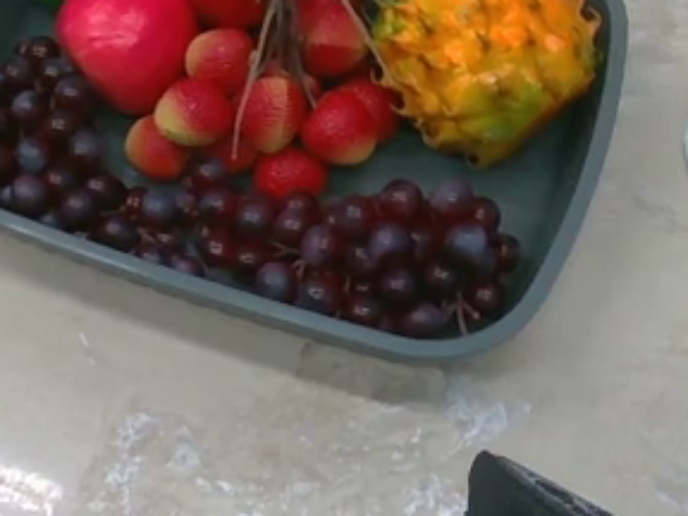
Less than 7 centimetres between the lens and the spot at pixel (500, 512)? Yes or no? No
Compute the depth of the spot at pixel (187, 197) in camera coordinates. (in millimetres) 513 millimetres
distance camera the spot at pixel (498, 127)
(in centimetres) 48.8 centimetres
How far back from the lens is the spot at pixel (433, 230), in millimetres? 459 millimetres
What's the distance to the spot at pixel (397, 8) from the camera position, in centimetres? 48.9 centimetres
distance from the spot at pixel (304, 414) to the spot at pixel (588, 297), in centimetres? 16.2 centimetres
